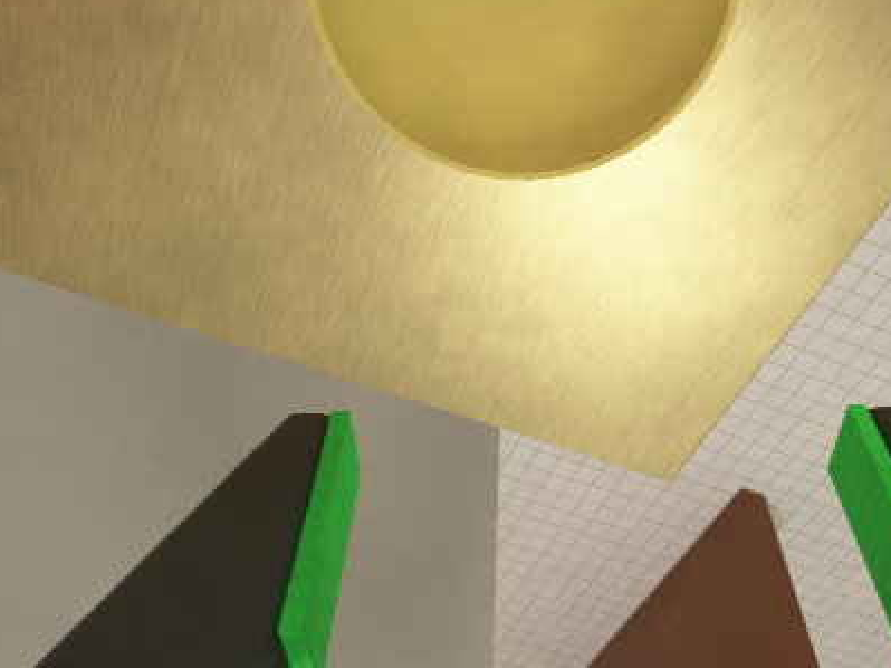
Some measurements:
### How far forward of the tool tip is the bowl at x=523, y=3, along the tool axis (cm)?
23.3 centimetres from the fingertips.

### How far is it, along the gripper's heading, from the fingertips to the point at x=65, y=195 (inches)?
9.2 inches from the fingertips.

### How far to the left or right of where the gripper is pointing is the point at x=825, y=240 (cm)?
Roughly 13.0 centimetres right for the point at x=825, y=240.

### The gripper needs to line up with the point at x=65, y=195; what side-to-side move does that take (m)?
It comes to 0.206 metres left.

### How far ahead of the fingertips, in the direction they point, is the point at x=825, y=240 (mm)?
231 millimetres in the pointing direction.

